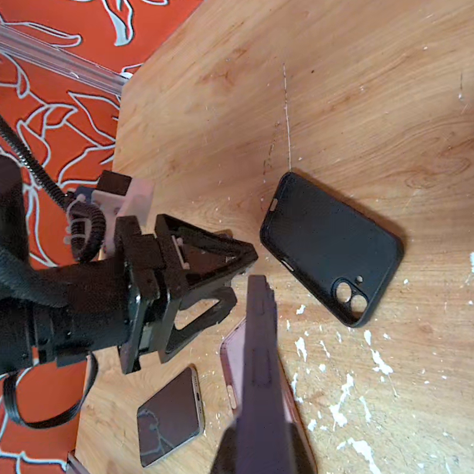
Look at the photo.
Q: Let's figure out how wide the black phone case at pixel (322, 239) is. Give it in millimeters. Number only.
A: 77
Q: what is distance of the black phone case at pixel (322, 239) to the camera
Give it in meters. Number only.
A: 0.342
